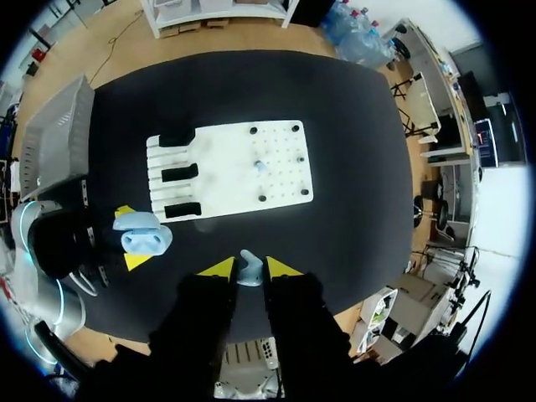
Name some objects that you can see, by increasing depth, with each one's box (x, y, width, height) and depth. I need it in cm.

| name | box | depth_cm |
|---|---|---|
| white pegboard tray | [147, 121, 166, 102] | 30.2 |
| white storage bin | [360, 286, 38, 42] | 101.5 |

